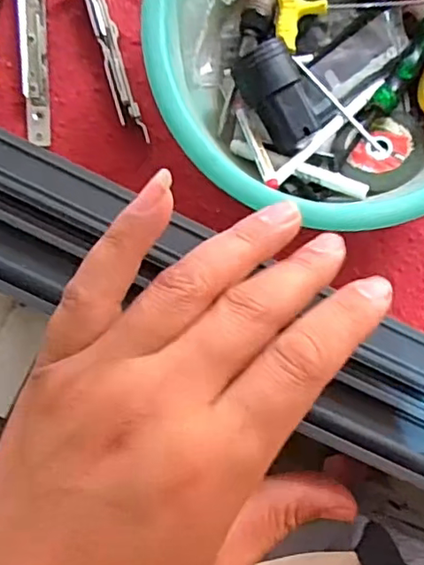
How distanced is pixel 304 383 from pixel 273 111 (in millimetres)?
387

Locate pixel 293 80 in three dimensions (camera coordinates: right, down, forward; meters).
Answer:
(0.073, -0.177, 0.526)

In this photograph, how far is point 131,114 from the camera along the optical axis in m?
0.570

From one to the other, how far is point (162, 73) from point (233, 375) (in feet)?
1.177

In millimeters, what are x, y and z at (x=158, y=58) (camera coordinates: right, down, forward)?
(-43, -178, 486)

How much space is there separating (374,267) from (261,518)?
0.396 metres

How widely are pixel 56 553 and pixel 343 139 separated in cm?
49.1

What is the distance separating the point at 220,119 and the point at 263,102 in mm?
48

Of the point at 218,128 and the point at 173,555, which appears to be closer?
the point at 173,555

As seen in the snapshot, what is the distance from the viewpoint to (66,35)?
23.39 inches

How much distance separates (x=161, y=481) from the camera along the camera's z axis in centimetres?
16.6

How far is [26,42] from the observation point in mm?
580

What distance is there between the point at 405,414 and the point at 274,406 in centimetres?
8.7

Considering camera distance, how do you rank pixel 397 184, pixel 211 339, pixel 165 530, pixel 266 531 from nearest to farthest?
pixel 165 530, pixel 211 339, pixel 266 531, pixel 397 184

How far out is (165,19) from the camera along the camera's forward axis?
495mm

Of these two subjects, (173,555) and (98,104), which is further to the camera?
(98,104)

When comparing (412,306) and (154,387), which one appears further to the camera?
(412,306)

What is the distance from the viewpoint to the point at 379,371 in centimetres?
23.8

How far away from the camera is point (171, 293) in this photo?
0.636 feet

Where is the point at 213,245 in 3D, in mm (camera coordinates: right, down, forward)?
(1, -13, 208)

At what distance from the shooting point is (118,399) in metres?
0.179

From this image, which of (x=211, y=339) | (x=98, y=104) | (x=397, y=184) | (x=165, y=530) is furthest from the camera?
(x=98, y=104)

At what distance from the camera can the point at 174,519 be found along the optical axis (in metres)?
0.165
